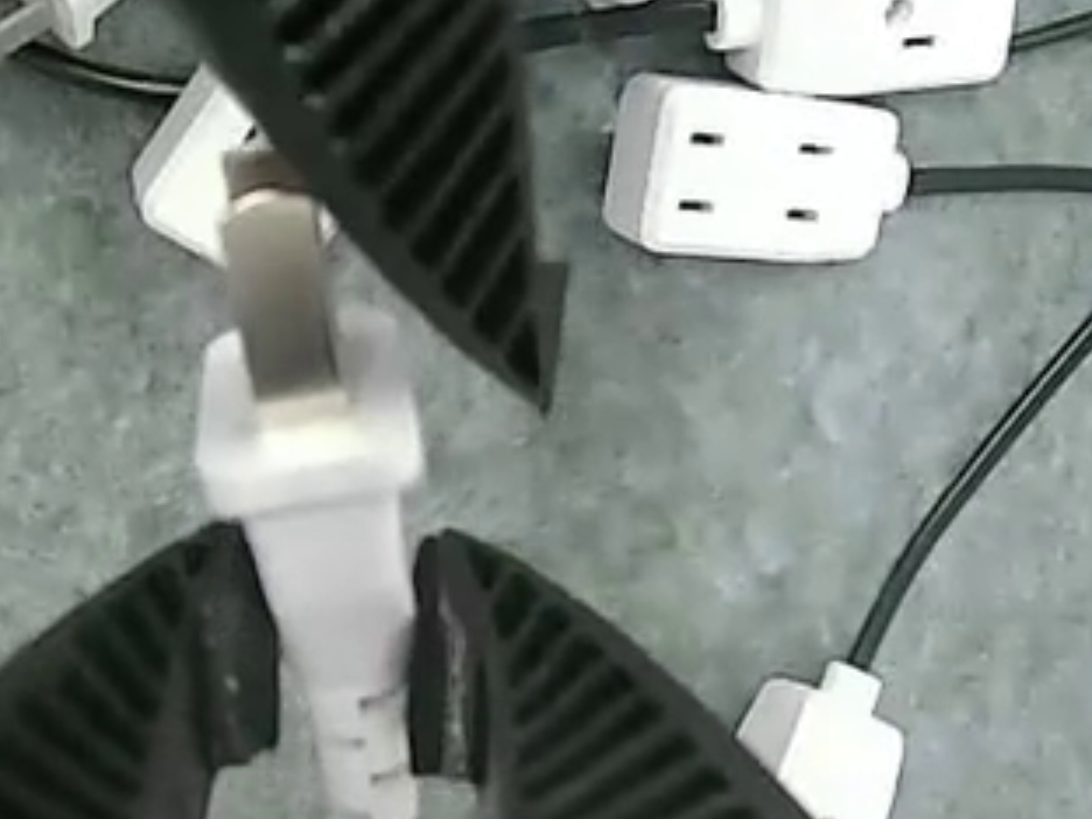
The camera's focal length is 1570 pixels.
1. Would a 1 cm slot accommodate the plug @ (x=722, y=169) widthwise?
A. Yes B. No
B
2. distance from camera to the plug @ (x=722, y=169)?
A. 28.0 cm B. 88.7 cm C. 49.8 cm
A
